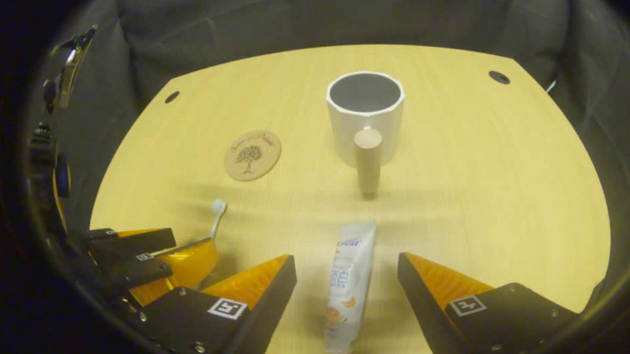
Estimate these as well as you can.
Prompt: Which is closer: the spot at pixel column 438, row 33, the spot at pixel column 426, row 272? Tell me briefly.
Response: The spot at pixel column 426, row 272, it seems.

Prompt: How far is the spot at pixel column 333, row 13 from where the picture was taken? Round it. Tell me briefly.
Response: That's 42cm.

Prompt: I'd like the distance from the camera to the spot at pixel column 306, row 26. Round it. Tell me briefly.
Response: Close to 47cm.

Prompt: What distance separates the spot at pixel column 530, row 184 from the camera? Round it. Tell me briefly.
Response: 19cm, roughly.

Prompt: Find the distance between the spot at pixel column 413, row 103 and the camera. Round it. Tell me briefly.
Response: It's roughly 31cm from the lens.

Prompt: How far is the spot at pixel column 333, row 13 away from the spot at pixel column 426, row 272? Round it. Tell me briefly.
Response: I get 65cm.

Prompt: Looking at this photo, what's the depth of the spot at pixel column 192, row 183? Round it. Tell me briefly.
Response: That's 31cm.

